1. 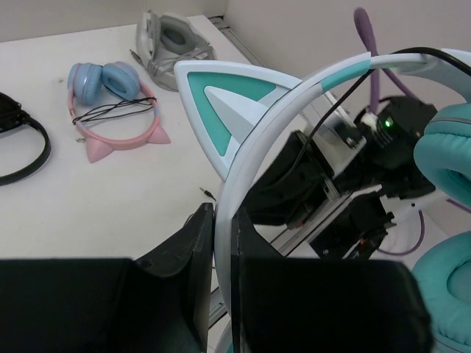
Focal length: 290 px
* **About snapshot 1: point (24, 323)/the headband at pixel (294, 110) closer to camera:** point (24, 323)
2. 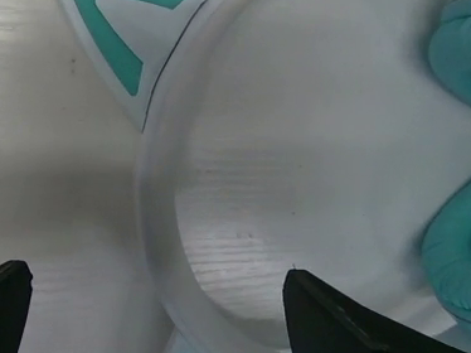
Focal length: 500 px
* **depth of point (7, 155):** 6 inches
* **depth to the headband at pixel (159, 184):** 7 inches
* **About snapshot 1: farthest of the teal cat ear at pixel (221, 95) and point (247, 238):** the teal cat ear at pixel (221, 95)
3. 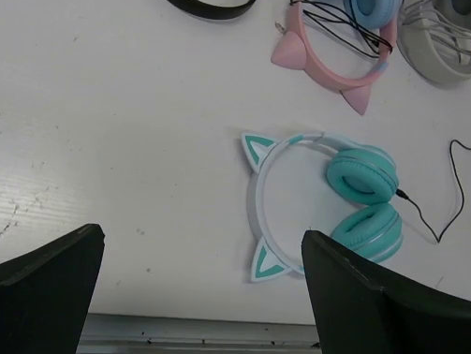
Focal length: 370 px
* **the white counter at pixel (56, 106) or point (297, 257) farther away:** point (297, 257)
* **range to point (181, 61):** 17 inches
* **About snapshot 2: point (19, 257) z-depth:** 7 inches
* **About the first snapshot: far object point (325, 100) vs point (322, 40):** point (322, 40)
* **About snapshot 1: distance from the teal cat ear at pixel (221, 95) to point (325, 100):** 6 inches
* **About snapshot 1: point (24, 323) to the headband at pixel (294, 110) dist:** 4 inches
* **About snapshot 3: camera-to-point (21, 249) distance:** 13 inches
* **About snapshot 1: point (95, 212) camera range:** 20 inches
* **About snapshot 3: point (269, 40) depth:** 20 inches
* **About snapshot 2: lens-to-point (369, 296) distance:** 9 inches
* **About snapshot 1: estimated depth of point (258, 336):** 1 inch
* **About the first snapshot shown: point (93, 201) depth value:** 20 inches
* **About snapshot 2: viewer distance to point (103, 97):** 7 inches
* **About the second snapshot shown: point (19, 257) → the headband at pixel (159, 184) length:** 2 inches
